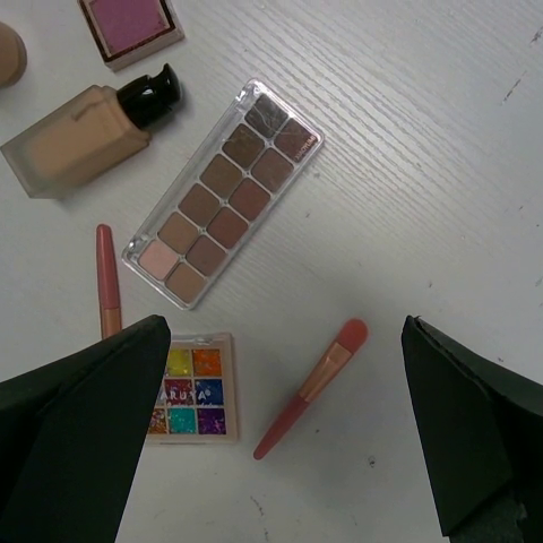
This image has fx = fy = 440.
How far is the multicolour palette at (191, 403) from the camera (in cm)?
28.8
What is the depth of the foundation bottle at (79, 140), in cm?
23.9
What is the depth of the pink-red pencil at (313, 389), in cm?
28.0
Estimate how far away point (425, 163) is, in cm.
24.7
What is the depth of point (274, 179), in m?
0.25
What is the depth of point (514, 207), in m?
0.25
